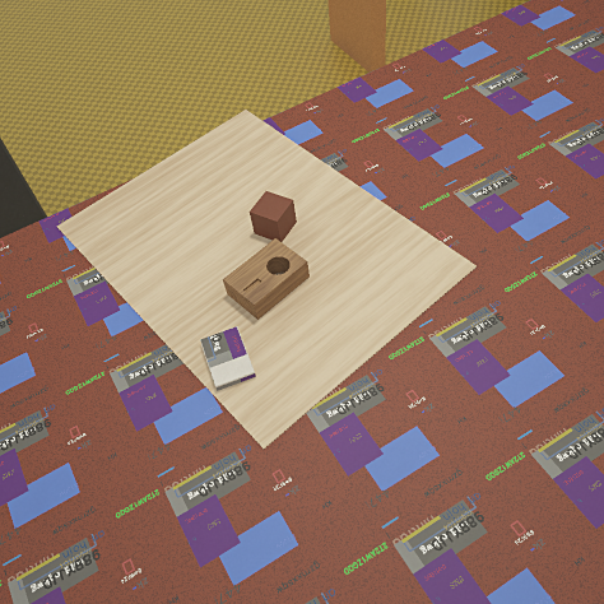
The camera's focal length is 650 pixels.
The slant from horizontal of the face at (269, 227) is 90 deg.
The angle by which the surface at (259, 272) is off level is 1 deg.
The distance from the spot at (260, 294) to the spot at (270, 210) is 12.3 centimetres.
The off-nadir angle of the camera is 37 deg.
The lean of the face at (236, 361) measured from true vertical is 90 deg.
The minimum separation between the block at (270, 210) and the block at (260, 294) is 1.7 centimetres.
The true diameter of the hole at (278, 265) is 2.8 centimetres.
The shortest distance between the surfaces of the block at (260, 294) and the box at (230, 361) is 2.6 centimetres.
